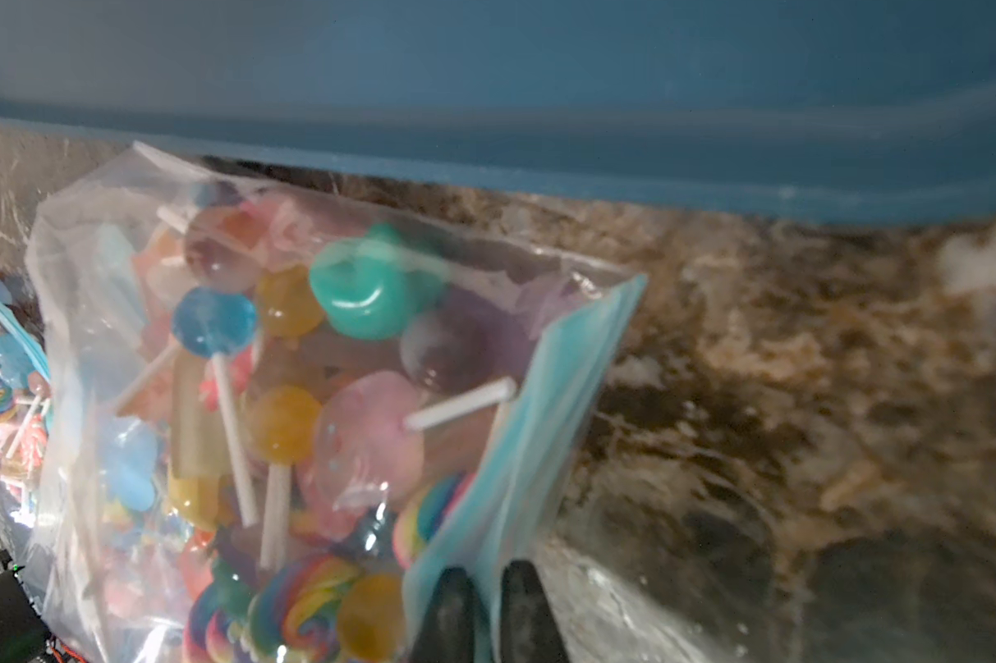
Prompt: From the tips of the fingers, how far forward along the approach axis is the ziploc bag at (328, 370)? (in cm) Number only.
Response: 2.0

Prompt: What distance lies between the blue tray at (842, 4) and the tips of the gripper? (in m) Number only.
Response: 0.093

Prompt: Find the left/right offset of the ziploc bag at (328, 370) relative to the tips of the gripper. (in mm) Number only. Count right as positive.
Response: -29

